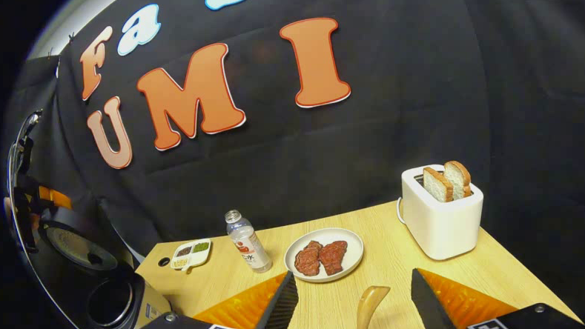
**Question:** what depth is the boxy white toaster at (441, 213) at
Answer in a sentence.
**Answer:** Relative to the camera, the boxy white toaster at (441, 213) sits at a depth of 34.5 centimetres.

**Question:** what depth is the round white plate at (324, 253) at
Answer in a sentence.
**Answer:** Relative to the camera, the round white plate at (324, 253) sits at a depth of 55.1 centimetres.

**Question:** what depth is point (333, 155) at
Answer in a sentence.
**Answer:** Relative to the camera, point (333, 155) sits at a depth of 73.0 centimetres.

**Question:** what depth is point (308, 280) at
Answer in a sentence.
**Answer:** Relative to the camera, point (308, 280) sits at a depth of 47.4 centimetres.

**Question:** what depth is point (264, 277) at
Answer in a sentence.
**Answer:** Relative to the camera, point (264, 277) sits at a depth of 55.0 centimetres.

